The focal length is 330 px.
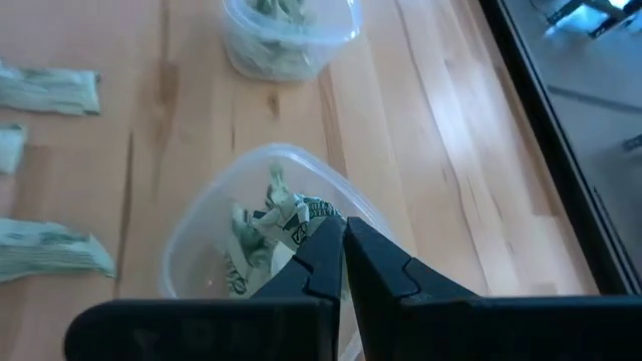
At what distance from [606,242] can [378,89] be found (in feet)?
0.778

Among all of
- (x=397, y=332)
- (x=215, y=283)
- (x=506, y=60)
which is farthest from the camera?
(x=506, y=60)

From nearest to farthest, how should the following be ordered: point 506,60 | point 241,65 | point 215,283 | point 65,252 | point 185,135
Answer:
point 65,252 < point 215,283 < point 185,135 < point 241,65 < point 506,60

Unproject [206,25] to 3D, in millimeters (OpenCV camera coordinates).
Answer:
(-78, -106, 226)

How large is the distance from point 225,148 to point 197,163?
0.019 meters

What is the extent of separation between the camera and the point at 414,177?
0.804ft

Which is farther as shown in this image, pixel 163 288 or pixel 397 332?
pixel 163 288

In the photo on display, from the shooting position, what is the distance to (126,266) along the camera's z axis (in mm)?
153

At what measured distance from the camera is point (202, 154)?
18.8 centimetres

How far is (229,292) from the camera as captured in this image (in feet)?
0.537

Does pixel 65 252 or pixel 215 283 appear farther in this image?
pixel 215 283

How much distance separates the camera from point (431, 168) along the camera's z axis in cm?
25.6

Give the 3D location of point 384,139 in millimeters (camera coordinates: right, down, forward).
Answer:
(50, -30, 249)

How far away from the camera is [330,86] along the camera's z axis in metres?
0.249

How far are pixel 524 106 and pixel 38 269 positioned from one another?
410 millimetres

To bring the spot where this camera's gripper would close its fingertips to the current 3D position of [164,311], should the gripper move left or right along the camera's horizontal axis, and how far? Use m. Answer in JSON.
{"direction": "left", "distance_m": 0.026}

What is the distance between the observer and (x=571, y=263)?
0.275 metres

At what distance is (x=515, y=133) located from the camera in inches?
12.60

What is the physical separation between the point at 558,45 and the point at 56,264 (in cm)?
325.0

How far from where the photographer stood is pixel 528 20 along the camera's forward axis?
247.4 cm

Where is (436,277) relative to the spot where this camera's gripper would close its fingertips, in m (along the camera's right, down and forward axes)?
(0.014, 0.002, -0.041)

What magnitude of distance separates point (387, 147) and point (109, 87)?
0.183 meters

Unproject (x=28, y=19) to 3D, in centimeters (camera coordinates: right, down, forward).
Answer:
(-16.1, -8.8, 18.0)

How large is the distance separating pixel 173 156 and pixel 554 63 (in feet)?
9.641

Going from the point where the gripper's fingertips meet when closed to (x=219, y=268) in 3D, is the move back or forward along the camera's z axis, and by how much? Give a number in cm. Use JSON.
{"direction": "forward", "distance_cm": 5.7}

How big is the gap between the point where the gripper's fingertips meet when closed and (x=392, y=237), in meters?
0.115
